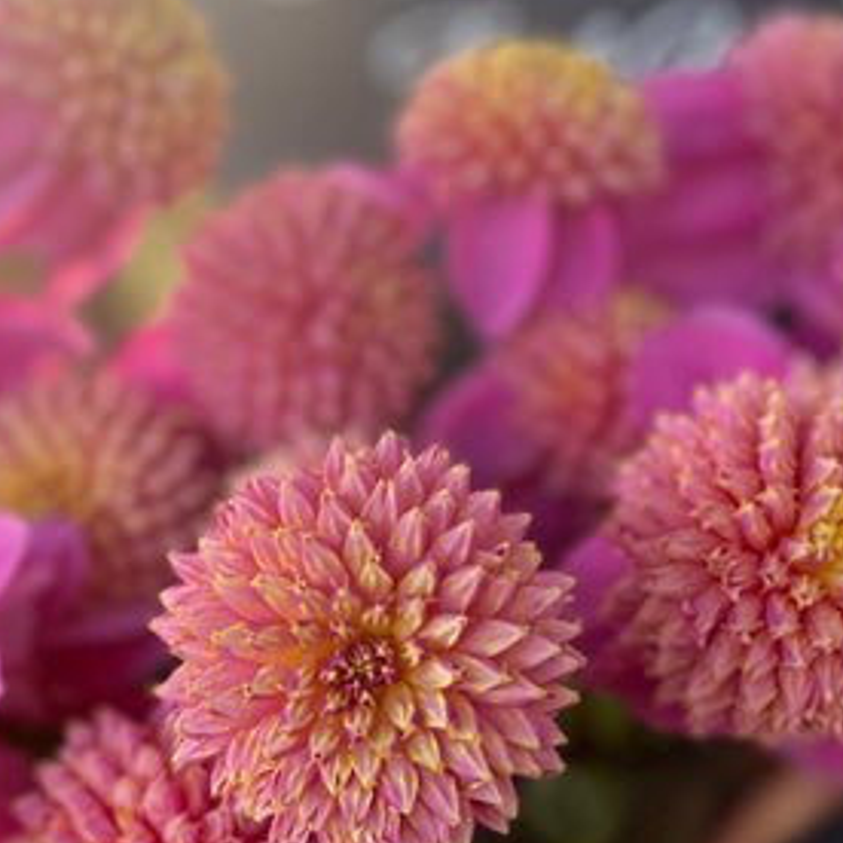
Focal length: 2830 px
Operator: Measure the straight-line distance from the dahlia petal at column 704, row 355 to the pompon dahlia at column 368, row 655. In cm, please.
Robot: 19.3
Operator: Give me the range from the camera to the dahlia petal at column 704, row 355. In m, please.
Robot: 0.776
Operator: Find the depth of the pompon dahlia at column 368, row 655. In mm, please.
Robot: 626
